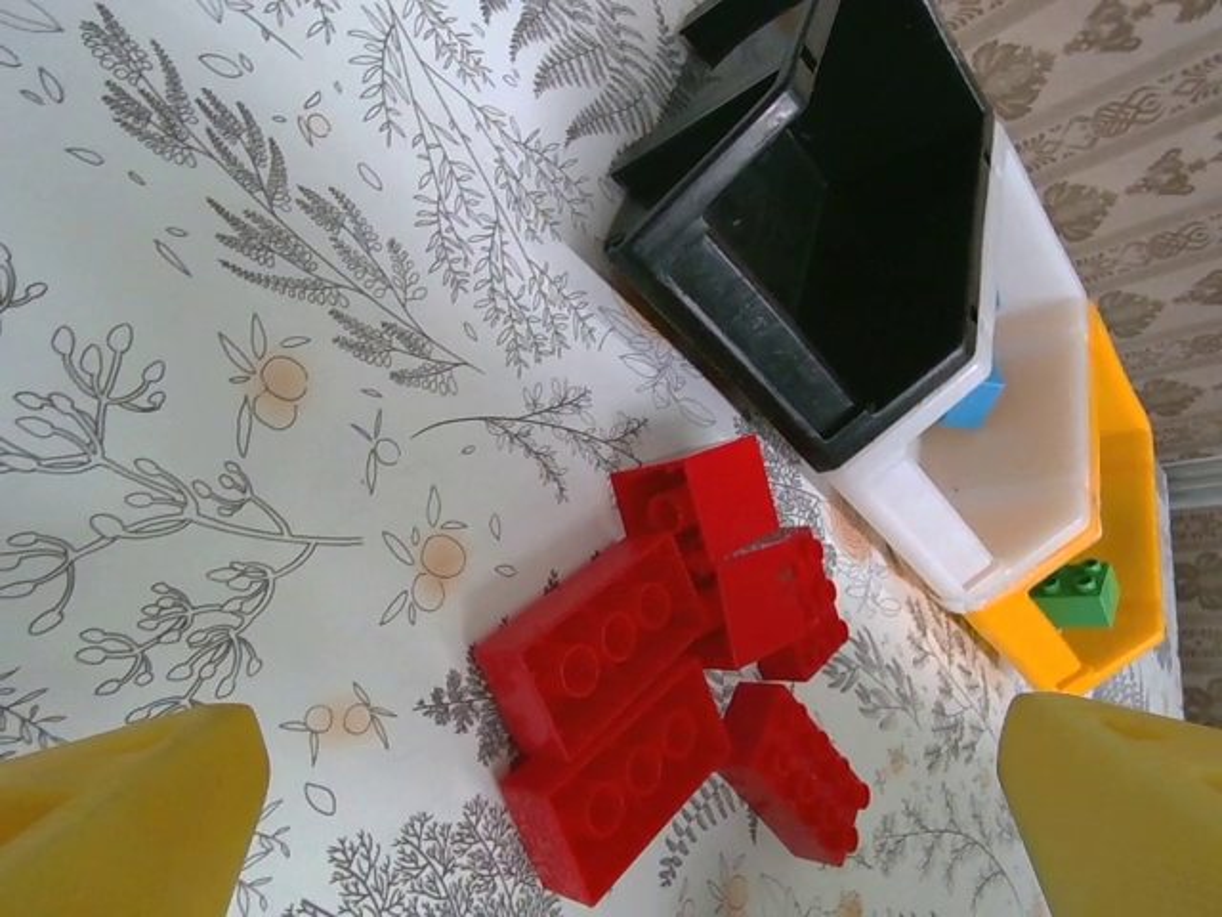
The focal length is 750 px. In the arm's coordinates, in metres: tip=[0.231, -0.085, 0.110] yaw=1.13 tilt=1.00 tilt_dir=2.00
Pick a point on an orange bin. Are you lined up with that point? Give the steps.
Orange bin: at (1127, 518)
Where the gripper would land, going straight down: (311, 698)
Offset right in the picture ≈ 0.428 m
Offset up in the picture ≈ 0.076 m
Picture right, in the arm's axes = (cos(yaw), sin(yaw)) = (cos(1.13), sin(1.13)) = (0.427, 0.904)
Picture up, in the arm's axes = (-sin(yaw), cos(yaw)) = (-0.904, 0.427)
Move = offset right × picture right + offset up × picture up = 0.428 × (0.427, 0.904) + 0.076 × (-0.904, 0.427) = (0.114, 0.419) m
Target = tip + move = (0.231, -0.085) + (0.114, 0.419) = (0.345, 0.334) m
Distance to move = √(0.114² + 0.419²) = 0.434 m
Lined up (within 0.02 m)? 0.434 ≥ 0.02, so no
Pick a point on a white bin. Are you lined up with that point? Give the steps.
White bin: at (1012, 440)
Where the gripper would land, going straight down: (311, 698)
Offset right in the picture ≈ 0.309 m
Offset up in the picture ≈ 0.104 m
Picture right, in the arm's axes = (cos(yaw), sin(yaw)) = (cos(1.13), sin(1.13)) = (0.427, 0.904)
Picture up, in the arm's axes = (-sin(yaw), cos(yaw)) = (-0.904, 0.427)
Move = offset right × picture right + offset up × picture up = 0.309 × (0.427, 0.904) + 0.104 × (-0.904, 0.427) = (0.038, 0.324) m
Target = tip + move = (0.231, -0.085) + (0.038, 0.324) = (0.269, 0.239) m
Distance to move = √(0.038² + 0.324²) = 0.326 m
Lined up (within 0.02 m)? 0.326 ≥ 0.02, so no
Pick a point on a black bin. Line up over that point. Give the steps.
Black bin: at (841, 213)
Where the gripper would land, going straight down: (311, 698)
Offset right in the picture ≈ 0.225 m
Offset up in the picture ≈ 0.208 m
Picture right, in the arm's axes = (cos(yaw), sin(yaw)) = (cos(1.13), sin(1.13)) = (0.427, 0.904)
Picture up, in the arm's axes = (-sin(yaw), cos(yaw)) = (-0.904, 0.427)
Move = offset right × picture right + offset up × picture up = 0.225 × (0.427, 0.904) + 0.208 × (-0.904, 0.427) = (-0.092, 0.292) m
Target = tip + move = (0.231, -0.085) + (-0.092, 0.292) = (0.139, 0.207) m
Distance to move = √((-0.092)² + 0.292²) = 0.306 m
Lined up before moving (within 0.02 m)? 0.306 ≥ 0.02, so no
